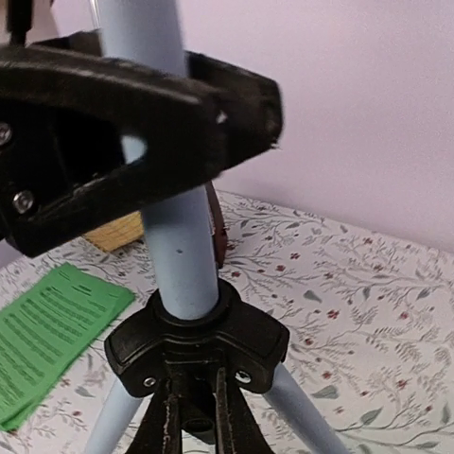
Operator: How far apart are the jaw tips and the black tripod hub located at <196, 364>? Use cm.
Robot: 1cm
